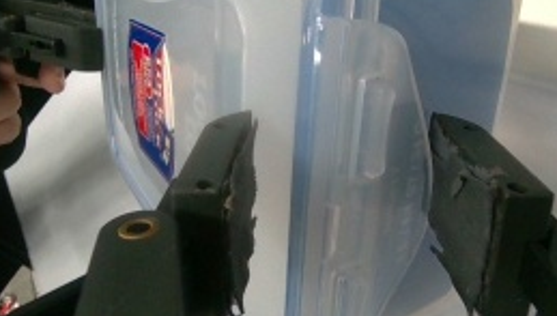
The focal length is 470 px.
Q: Can you estimate how far the spot at pixel 37,149 is from the spot at pixel 366,33?
(1) 51 centimetres (2) 29 centimetres
A: 1
Q: how much behind the spot at pixel 170,67 is the spot at pixel 37,149
(1) 33 centimetres (2) 68 centimetres (3) 279 centimetres (4) 137 centimetres
A: 1
Q: Camera-to-spot at pixel 319,22 range?
(1) 14 centimetres (2) 8 centimetres (3) 5 centimetres
A: 2
Q: Check which of the spot at pixel 433,297 and the spot at pixel 364,248 is farther from the camera.
(1) the spot at pixel 433,297 (2) the spot at pixel 364,248
A: 1
